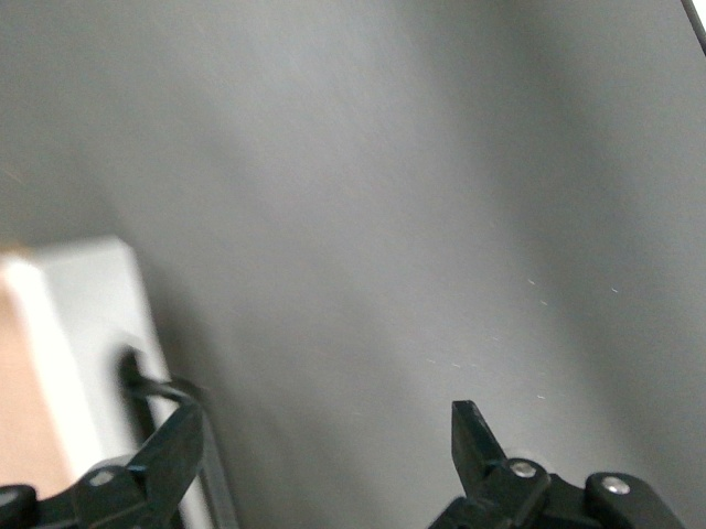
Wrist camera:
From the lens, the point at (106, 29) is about 0.33 m away.
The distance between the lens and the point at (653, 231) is 0.38 m.
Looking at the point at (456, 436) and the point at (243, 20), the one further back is the point at (243, 20).
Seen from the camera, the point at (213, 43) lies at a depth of 0.33 m.
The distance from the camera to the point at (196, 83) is 0.34 m.
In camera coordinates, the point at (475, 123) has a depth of 0.35 m.
